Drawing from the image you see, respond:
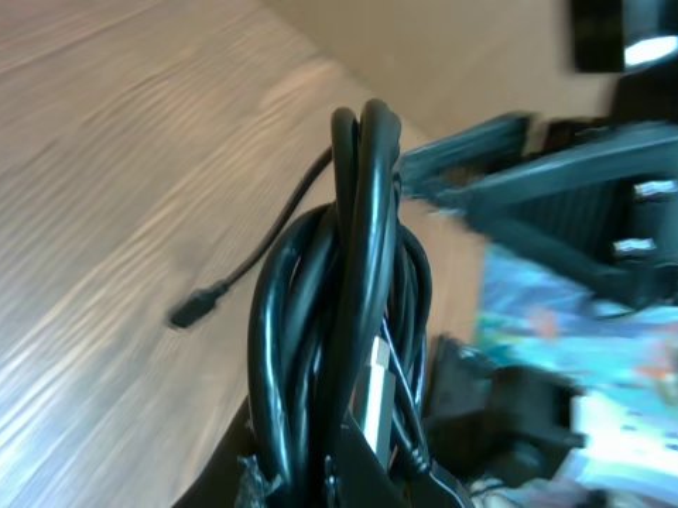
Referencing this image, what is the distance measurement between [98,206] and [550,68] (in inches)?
26.79

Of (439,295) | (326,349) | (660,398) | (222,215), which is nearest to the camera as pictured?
(326,349)

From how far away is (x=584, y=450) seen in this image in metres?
0.366

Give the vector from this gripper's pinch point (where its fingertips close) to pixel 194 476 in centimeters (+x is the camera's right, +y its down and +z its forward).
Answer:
(-10.9, 14.7, 26.8)

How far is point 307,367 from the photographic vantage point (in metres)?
0.083

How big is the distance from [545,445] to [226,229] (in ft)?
1.195

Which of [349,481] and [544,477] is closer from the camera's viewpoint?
[349,481]

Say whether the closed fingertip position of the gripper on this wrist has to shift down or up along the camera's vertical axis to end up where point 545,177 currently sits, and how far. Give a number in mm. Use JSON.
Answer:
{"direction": "up", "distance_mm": 60}

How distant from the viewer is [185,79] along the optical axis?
589mm

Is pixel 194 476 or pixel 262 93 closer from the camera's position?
pixel 194 476

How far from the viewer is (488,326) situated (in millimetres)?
1171

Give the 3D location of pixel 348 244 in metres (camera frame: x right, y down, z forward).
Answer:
(0.002, -0.002, 0.086)

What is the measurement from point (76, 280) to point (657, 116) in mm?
416

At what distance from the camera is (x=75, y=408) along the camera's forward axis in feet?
1.109

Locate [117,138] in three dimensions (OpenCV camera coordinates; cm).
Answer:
(-24.2, -12.6, 48.4)

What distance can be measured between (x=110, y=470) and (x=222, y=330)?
15.2 cm

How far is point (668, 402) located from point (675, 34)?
120.8 centimetres

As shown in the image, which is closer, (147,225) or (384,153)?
(384,153)

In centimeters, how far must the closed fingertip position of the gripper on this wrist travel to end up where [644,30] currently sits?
20.0

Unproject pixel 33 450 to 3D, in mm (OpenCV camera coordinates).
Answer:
(-219, 141, 310)

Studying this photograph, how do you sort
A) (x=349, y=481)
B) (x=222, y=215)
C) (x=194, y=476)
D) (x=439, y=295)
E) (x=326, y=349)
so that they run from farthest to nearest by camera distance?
(x=439, y=295)
(x=222, y=215)
(x=194, y=476)
(x=326, y=349)
(x=349, y=481)

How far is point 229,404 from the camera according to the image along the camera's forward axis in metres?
0.409

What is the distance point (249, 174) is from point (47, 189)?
0.749 ft

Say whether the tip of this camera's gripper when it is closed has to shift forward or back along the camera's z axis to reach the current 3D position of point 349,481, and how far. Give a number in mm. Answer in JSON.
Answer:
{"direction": "back", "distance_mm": 34}

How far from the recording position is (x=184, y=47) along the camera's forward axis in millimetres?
620

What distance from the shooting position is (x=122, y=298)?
401 mm

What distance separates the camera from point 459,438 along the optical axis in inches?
17.10
